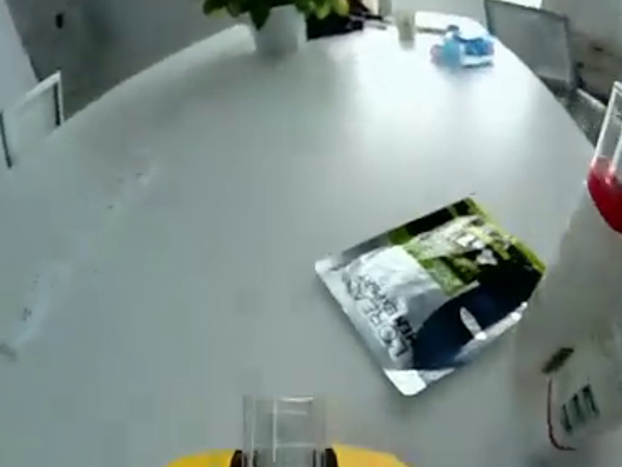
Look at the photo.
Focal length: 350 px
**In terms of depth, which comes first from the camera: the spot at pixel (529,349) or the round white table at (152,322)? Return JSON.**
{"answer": "spot at pixel (529,349)"}

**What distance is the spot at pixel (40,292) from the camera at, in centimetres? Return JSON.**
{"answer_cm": 27.8}

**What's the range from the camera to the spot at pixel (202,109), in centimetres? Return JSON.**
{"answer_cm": 56.4}

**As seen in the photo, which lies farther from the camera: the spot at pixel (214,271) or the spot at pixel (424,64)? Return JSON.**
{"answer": "spot at pixel (424,64)"}

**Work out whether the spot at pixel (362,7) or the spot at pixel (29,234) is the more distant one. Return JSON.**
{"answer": "spot at pixel (362,7)"}

